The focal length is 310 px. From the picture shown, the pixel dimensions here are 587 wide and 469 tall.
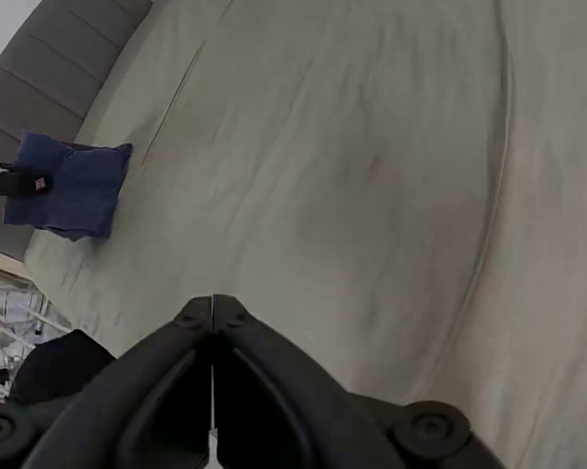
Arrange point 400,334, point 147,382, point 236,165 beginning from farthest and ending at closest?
point 236,165 → point 400,334 → point 147,382

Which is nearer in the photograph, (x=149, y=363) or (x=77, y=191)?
(x=149, y=363)

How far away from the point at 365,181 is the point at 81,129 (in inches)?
35.24

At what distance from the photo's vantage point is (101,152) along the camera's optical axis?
464 millimetres

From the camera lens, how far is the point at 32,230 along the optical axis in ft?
2.297

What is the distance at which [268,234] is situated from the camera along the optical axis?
0.303 metres

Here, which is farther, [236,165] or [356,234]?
[236,165]

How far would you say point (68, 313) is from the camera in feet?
1.464

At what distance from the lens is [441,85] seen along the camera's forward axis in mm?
252

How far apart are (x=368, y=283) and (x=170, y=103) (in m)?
0.455

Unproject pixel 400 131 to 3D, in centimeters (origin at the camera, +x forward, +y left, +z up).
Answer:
(26.4, -9.8, 8.6)

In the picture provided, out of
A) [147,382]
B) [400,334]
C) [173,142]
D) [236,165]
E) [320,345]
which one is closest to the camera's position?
[147,382]

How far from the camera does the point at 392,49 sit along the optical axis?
0.945 ft

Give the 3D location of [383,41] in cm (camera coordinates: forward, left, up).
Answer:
(29.6, -11.1, 20.0)

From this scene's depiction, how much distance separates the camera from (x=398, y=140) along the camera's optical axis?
26.3 cm

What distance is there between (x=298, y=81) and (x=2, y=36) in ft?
7.200

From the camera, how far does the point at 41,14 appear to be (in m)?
0.575

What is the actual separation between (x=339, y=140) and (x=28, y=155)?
19.45 inches

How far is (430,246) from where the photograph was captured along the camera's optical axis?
22.7 centimetres

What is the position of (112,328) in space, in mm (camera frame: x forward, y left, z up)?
(373, 236, -141)

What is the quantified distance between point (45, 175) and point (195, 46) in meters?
0.388

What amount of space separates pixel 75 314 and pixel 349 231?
1.507 feet

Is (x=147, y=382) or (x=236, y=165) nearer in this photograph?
(x=147, y=382)
